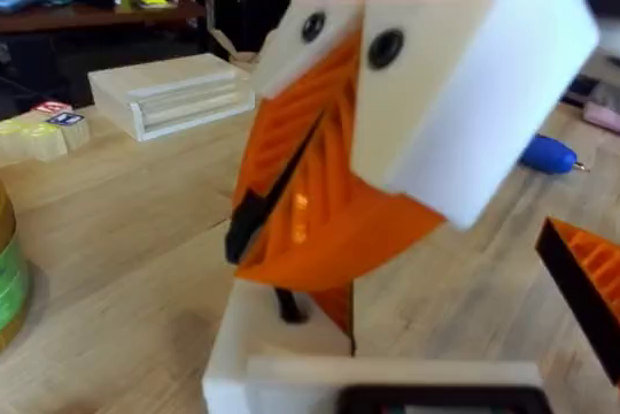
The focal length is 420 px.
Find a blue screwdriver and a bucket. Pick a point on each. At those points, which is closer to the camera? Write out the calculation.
Blue screwdriver: at (549, 156), depth ≈ 59.0 cm
Bucket: at (5, 266), depth ≈ 26.9 cm
Comparison: 26.9 < 59.0
Closer: bucket
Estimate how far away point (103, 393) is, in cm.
28.0
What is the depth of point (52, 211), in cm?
41.4
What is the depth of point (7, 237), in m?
0.269
